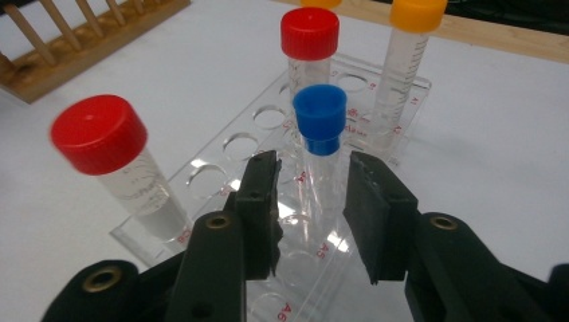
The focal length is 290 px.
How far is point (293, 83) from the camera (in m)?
0.117
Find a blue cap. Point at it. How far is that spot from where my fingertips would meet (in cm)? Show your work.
Where the fingertips would meet: at (307, 177), depth: about 11.2 cm
Blue cap: at (318, 102), depth: about 8.8 cm
Forward = object depth - fingertip depth = 8.8 - 11.2 = -2.4 cm
Right of the fingertips: about 0.2 cm
Down from the fingertips: about -2.4 cm
Straight-line distance = sqrt(forward^2 + right^2 + down^2) = sqrt((-2.4)^2 + 0.2^2 + (-2.4)^2) = 3.4 cm
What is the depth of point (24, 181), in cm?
22.9
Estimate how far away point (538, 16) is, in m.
1.454
